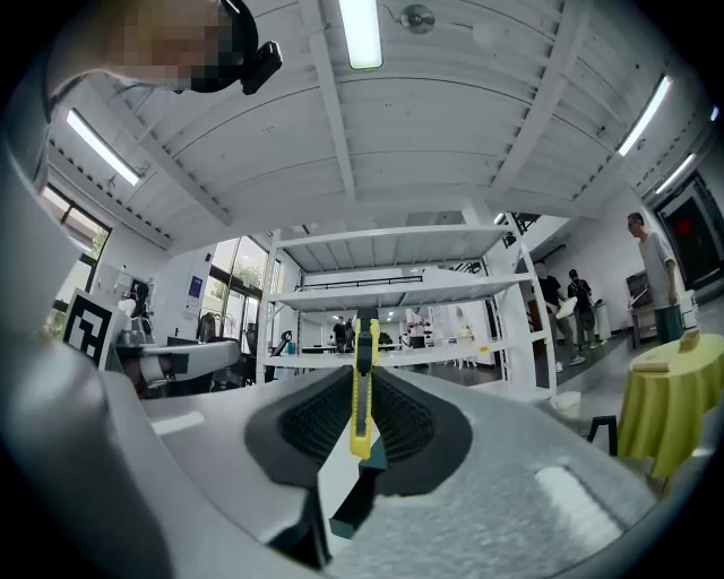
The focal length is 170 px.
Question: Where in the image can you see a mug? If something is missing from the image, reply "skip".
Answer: skip

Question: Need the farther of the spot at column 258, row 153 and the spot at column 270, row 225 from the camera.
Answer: The spot at column 270, row 225.

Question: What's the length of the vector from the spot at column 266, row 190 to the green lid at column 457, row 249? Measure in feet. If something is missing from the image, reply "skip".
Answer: skip

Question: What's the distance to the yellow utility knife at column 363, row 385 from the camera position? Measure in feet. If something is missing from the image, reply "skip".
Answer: About 0.3 feet.

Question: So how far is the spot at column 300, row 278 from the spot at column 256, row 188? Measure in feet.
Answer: About 4.2 feet.

